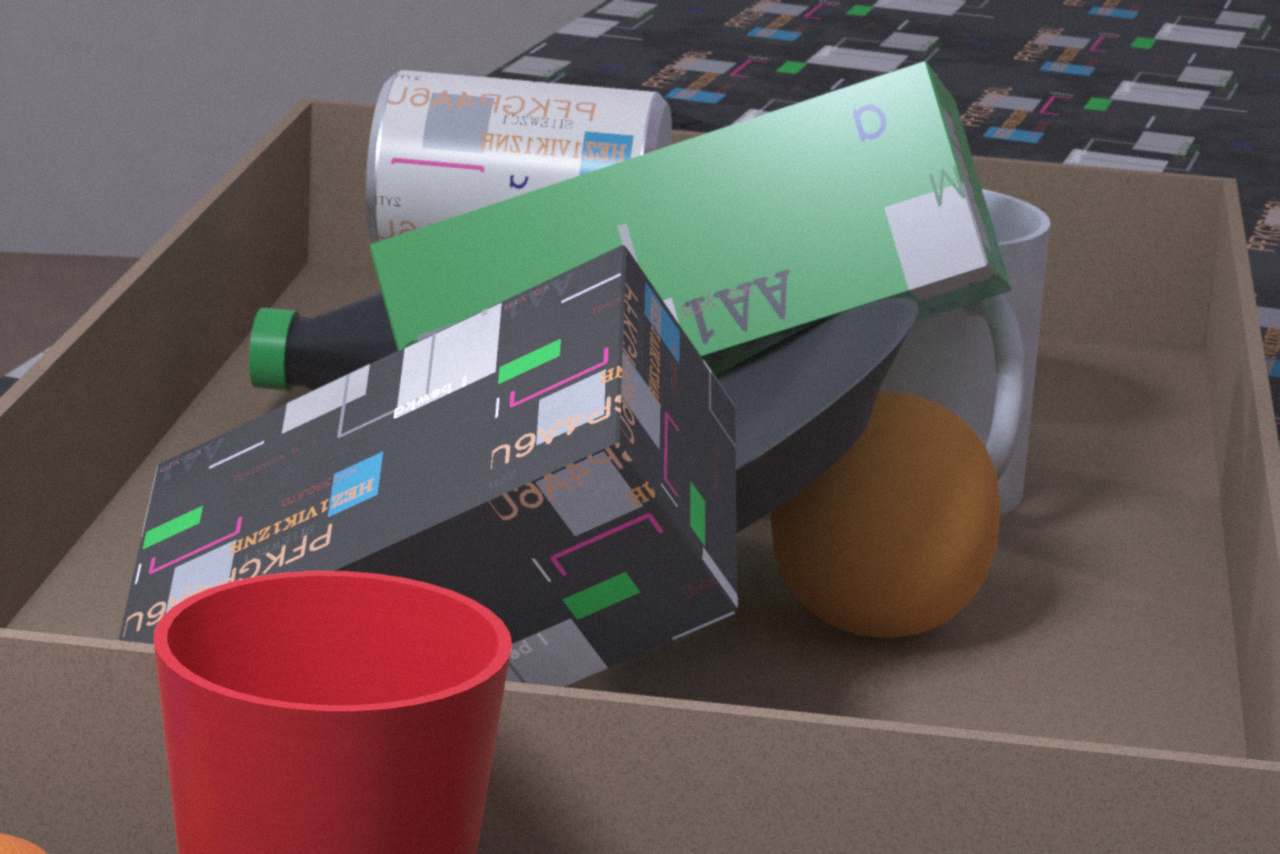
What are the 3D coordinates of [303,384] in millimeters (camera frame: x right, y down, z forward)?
(-125, -16, 1217)

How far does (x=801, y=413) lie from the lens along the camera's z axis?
3.467 ft

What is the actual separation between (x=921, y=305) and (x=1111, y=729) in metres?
0.169

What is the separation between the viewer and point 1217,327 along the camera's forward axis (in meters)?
1.321

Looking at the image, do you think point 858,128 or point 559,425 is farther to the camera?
point 858,128

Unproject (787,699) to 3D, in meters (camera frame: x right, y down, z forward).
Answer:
(0.046, 0.085, 1.021)

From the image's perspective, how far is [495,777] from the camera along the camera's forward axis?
84.7cm

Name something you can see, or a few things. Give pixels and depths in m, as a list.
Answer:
- box (738, 224): 1.078 m

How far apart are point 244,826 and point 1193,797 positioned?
24.0cm

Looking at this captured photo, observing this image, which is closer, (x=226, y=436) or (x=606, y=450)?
(x=606, y=450)

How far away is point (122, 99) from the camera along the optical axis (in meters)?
3.497

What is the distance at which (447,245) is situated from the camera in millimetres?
1099

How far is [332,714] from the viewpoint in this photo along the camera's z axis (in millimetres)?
732

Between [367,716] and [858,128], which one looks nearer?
[367,716]

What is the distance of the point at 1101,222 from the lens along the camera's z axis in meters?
1.388

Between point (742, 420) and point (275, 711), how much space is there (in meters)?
0.367

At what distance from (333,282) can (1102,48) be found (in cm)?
70.7

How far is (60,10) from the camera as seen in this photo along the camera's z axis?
3462 mm
